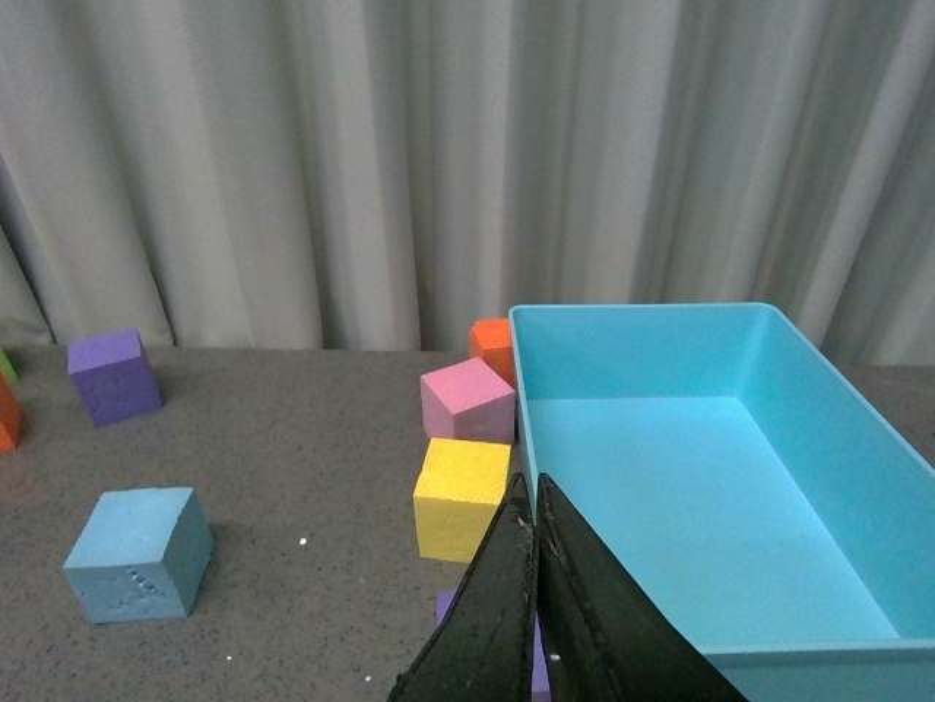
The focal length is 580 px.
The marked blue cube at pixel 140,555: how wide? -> About 8.8 centimetres, judging by the image.
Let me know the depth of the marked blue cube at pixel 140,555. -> 34.5 centimetres from the camera.
